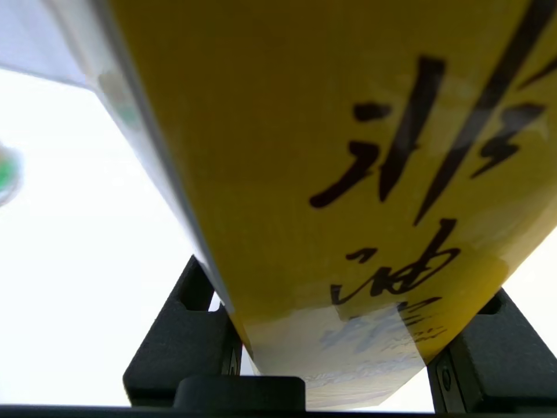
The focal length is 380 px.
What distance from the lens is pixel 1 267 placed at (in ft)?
1.070

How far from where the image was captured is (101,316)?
0.295m

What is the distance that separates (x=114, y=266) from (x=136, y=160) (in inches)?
4.77

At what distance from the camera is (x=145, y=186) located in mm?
370

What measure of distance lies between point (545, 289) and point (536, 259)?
0.089 feet

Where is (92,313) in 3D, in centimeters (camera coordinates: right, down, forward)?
(-14.5, 8.2, 29.7)

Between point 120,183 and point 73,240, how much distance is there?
7.0cm

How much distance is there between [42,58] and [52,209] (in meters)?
0.233

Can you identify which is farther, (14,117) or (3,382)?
(14,117)

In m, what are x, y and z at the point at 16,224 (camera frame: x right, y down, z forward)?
(-0.240, 0.015, 0.351)

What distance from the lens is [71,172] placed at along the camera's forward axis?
387mm

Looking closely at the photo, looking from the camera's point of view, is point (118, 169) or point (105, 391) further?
point (118, 169)

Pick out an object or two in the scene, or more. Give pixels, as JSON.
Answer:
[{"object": "box", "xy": [359, 175]}]

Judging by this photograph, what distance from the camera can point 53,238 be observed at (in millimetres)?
340

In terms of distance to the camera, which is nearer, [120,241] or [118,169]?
[120,241]

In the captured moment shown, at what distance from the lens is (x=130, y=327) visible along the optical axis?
28.9 cm

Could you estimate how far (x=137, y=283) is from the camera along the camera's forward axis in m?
0.310

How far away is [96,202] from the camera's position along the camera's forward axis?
1.187ft
